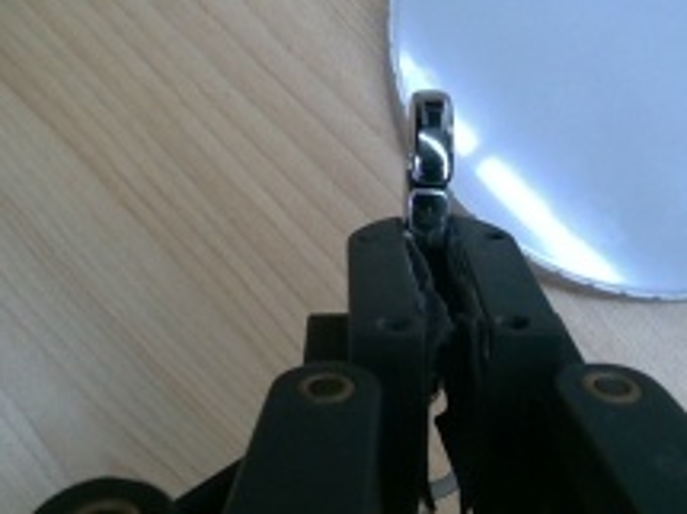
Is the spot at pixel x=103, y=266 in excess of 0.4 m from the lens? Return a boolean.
false
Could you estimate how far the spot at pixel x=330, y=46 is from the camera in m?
approx. 0.227 m
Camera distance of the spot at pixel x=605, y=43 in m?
approx. 0.211 m
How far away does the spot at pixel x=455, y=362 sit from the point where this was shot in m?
approx. 0.089 m
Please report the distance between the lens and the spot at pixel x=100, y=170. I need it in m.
approx. 0.226 m
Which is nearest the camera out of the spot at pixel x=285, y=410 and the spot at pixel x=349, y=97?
the spot at pixel x=285, y=410
